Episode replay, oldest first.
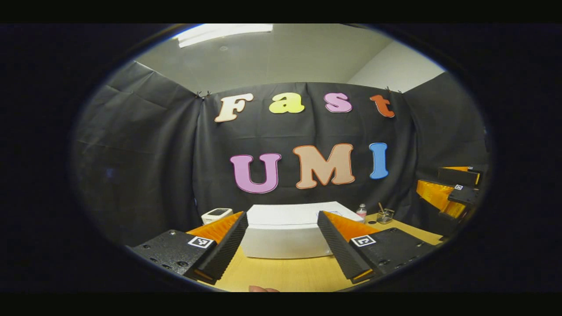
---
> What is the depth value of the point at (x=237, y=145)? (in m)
0.80 meters
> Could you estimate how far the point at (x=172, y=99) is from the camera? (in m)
0.61 meters
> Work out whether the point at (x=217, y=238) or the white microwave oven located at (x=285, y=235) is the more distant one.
the white microwave oven located at (x=285, y=235)
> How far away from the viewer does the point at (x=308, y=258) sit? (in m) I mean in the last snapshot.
0.35 meters
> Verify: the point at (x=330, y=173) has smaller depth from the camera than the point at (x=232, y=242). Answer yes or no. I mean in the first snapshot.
no
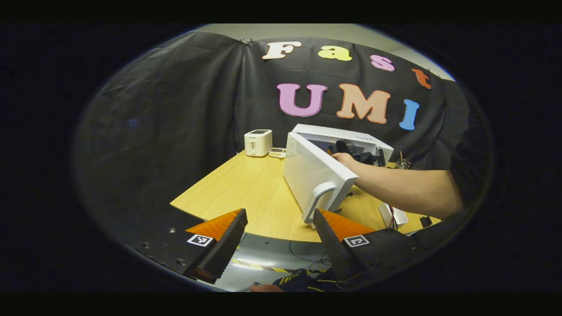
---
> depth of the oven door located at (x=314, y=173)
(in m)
0.31 meters
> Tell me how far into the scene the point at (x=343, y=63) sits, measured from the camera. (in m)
0.60 meters
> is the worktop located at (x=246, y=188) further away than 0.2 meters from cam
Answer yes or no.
yes
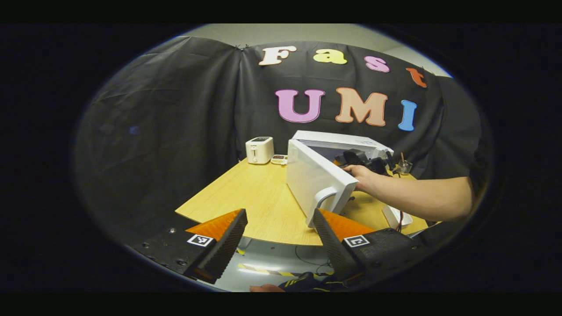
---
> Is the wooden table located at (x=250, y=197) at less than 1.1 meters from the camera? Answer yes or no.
yes
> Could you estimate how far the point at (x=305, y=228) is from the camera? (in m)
0.36 meters
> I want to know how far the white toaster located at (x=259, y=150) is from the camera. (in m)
0.75 meters
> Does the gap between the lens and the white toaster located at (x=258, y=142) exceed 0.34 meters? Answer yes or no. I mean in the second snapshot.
yes
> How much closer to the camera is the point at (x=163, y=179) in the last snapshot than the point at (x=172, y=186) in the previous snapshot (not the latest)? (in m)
0.08 meters
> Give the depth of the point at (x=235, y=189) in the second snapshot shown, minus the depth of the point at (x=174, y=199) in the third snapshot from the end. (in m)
-0.14 meters
